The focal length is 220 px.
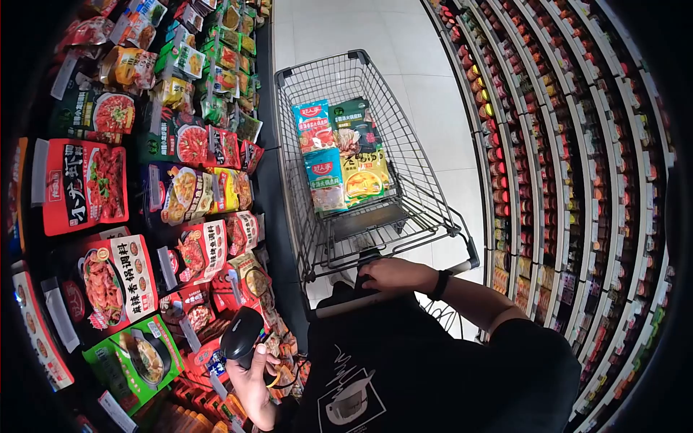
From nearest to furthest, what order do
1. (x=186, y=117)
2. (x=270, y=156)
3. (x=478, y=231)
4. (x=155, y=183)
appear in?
(x=155, y=183), (x=186, y=117), (x=270, y=156), (x=478, y=231)

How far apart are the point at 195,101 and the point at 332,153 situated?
0.631 m

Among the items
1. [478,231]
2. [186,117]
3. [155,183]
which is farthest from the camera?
[478,231]

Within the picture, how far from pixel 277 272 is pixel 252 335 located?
118.8 centimetres

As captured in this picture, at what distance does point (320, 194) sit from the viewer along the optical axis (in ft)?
3.158

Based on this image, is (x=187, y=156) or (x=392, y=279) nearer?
(x=392, y=279)

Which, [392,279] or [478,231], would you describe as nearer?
[392,279]

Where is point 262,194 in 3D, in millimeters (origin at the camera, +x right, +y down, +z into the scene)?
(-534, -147, 1348)

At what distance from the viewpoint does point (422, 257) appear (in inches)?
58.39

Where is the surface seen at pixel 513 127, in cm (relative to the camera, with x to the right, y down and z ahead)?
(109.6, -59.0, 105.1)

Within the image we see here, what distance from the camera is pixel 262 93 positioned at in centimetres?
125.4

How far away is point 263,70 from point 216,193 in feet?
3.779

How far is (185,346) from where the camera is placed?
467mm

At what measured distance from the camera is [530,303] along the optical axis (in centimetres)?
96.7

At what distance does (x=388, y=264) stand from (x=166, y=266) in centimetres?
53.0

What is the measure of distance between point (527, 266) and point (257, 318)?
1554mm

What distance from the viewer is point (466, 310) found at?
0.403 m

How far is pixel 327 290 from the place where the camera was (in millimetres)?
1491

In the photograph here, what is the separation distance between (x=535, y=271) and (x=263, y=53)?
7.843 ft

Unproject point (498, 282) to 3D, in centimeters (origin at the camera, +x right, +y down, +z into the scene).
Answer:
(115.6, 48.9, 133.7)

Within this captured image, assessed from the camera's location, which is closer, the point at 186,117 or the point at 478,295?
the point at 478,295

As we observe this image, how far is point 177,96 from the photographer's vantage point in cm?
47.8

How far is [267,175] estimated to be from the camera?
1.308 metres
